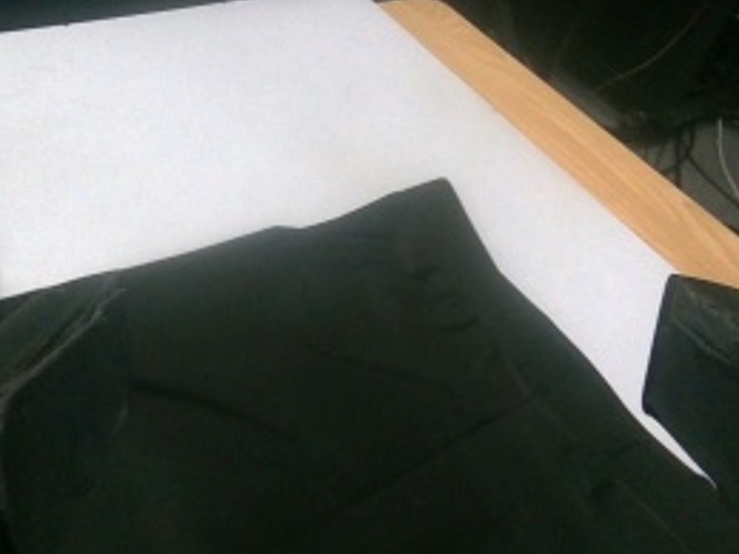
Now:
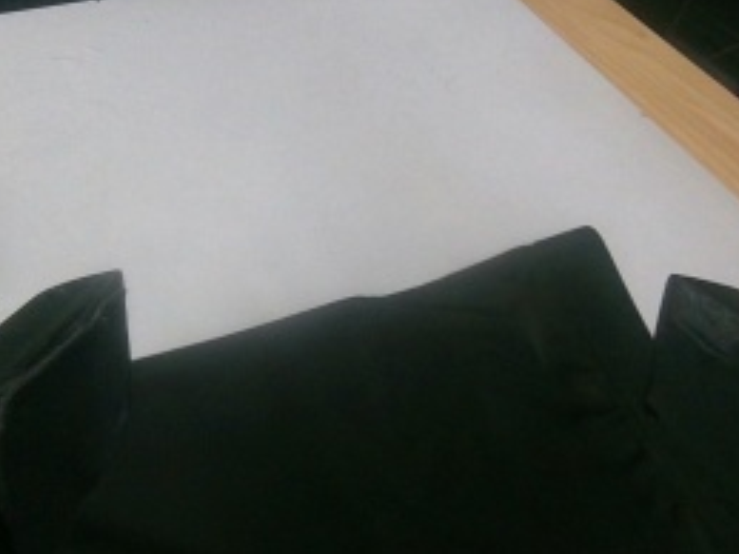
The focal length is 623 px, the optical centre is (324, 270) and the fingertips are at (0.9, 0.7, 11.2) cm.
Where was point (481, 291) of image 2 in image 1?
[367, 223]
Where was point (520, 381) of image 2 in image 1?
[395, 279]
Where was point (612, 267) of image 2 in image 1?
[460, 206]
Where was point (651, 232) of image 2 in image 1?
[495, 190]
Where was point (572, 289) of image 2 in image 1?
[432, 221]
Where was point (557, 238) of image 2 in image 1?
[421, 186]
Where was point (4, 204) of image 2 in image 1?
out of view
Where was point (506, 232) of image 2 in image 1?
[387, 188]
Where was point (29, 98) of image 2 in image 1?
[15, 97]
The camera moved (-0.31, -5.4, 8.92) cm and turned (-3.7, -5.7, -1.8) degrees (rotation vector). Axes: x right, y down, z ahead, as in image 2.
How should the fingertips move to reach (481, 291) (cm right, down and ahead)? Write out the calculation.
Match in image 1: (367, 223)
Lens distortion: small
Without the rotation = (367, 223) rotated by (3.7, 5.7, 1.8) degrees = (433, 184)
Disparity in y = 184 - 291 = -107 px
Pixels from centre = 184 - 270 = -86 px
Depth = (focal length * move down - pixels from centre * move ahead) / disparity = (623 * (-5.4) - (-86) * 8.92) / (-107) = (-3364.2 - (-767.12)) / (-107) = -2597.08 / (-107) = 24.3 cm
Right of the camera = (x - centre x) * depth / focal length = (481 - 324) * 24.3 / 623 = 6.1 cm
Down from the camera = (y - centre y) * depth / focal length = (291 - 270) * 24.3 / 623 = 0.8 cm
Offset = (right, down, depth) - fingertips = (6.1, 0.8, 24.3) - (0.9, 0.7, 11.2) = (5.2, 0.1, 13.1) cm
Is that point where the fingertips would close? no
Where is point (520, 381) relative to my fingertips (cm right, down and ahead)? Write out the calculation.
Match in image 1: (395, 279)
Lens distortion: small
Without the rotation = (395, 279) rotated by (3.7, 5.7, 1.8) degrees = (459, 242)
Disparity in y = 242 - 381 = -139 px
Pixels from centre = 242 - 270 = -28 px
Depth = (focal length * move down - pixels from centre * move ahead) / disparity = (623 * (-5.4) - (-28) * 8.92) / (-139) = (-3364.2 - (-249.76)) / (-139) = -3114.44 / (-139) = 22.4 cm
Right of the camera = (x - centre x) * depth / focal length = (520 - 324) * 22.4 / 623 = 7.0 cm
Down from the camera = (y - centre y) * depth / focal length = (381 - 270) * 22.4 / 623 = 4.0 cm
Offset = (right, down, depth) - fingertips = (7.0, 4.0, 22.4) - (0.9, 0.7, 11.2) = (6.1, 3.3, 11.2) cm
Is that point where the fingertips would close? no
